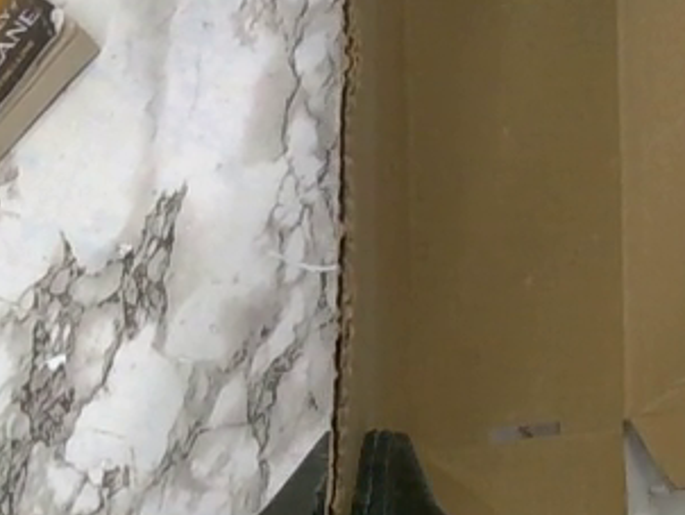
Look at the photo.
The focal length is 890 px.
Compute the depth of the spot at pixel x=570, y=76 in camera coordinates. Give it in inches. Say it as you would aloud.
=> twelve inches
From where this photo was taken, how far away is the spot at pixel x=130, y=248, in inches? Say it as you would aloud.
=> fifteen inches
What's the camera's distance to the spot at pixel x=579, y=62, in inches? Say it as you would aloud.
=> twelve inches
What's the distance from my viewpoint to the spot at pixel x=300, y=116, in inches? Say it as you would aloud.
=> sixteen inches
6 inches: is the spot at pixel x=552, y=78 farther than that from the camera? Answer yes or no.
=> yes
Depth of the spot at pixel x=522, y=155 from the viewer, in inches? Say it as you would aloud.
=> eleven inches
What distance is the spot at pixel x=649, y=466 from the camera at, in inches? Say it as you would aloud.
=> twelve inches
